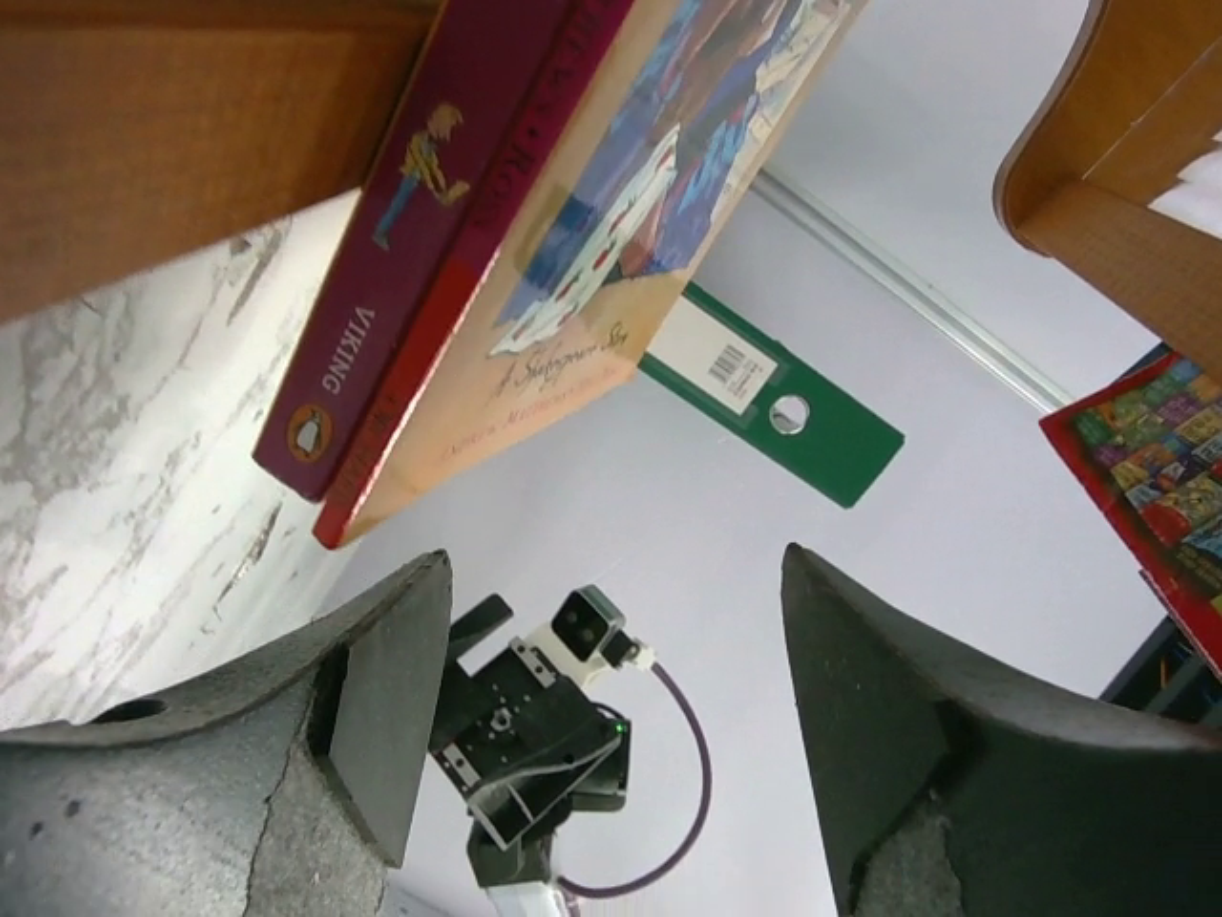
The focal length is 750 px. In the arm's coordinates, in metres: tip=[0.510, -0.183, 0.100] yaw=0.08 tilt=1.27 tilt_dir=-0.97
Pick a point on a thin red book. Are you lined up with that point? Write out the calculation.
Thin red book: at (541, 316)
Spot straight below the gripper: (213, 326)
Error right in the image ≈ 0.035 m
Error up in the image ≈ 0.013 m
Image right, in the arm's axes = (cos(yaw), sin(yaw)) = (cos(0.08), sin(0.08)) = (0.997, 0.080)
Image up, in the arm's axes = (-sin(yaw), cos(yaw)) = (-0.080, 0.997)
Move = error right * image right + error up * image up = 0.035 * (0.997, 0.080) + 0.013 * (-0.080, 0.997) = (0.034, 0.016) m
Goal = tip + move = (0.510, -0.183) + (0.034, 0.016) = (0.544, -0.167) m
Distance to move = sqrt(0.034^2 + 0.016^2) = 0.038 m
Lined up (within 0.02 m)? 0.038 >= 0.02, so no
